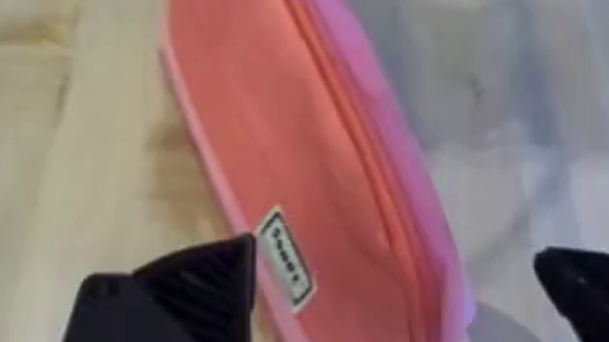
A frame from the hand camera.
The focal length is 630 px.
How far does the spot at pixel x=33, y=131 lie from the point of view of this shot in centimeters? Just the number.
29.6
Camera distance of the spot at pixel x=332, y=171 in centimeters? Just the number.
20.8
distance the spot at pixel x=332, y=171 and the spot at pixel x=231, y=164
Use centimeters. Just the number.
6.4
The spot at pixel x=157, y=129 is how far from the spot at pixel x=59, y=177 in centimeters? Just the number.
5.1
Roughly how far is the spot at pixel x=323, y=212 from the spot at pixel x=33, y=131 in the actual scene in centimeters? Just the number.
16.2
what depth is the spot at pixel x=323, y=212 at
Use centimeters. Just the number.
21.6
